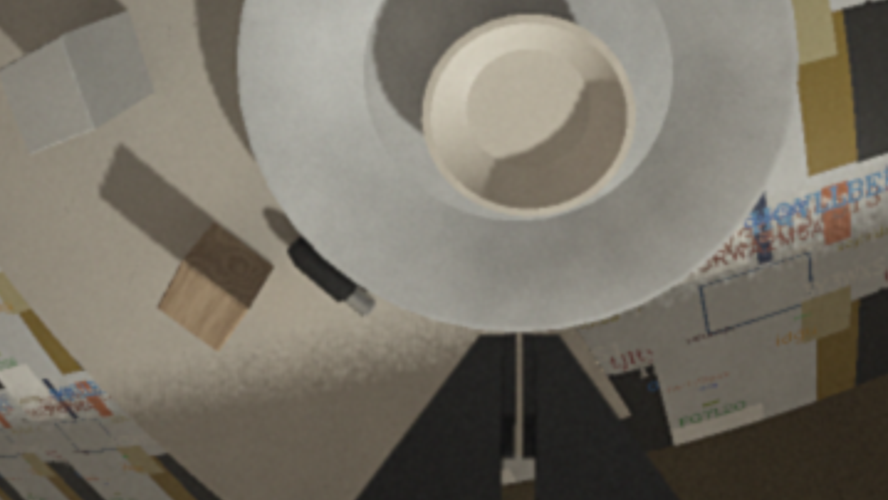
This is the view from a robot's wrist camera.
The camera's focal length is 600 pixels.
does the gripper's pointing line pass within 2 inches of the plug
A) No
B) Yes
A)
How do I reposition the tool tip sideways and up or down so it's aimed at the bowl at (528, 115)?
right 0.1 inches / up 0.3 inches
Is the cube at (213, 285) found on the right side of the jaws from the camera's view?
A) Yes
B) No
B)
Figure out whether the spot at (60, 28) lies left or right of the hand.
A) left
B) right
A)
